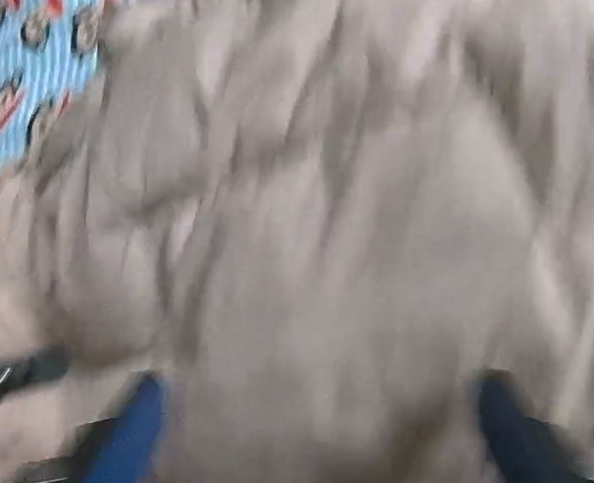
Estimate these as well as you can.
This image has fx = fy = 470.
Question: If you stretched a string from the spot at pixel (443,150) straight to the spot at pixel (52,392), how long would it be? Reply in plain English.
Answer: The distance is about 221 millimeters.

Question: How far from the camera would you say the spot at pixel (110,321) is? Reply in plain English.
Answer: That's 191 millimeters.

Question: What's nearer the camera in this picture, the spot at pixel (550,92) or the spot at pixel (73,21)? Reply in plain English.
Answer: The spot at pixel (550,92) sits closer.

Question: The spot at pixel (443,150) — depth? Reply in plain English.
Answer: It's about 149 millimeters away.

